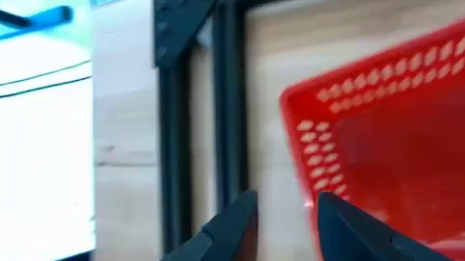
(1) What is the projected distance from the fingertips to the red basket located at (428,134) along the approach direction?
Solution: 8.6 centimetres or so.
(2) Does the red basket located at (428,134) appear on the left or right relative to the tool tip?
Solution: Right, that's it.
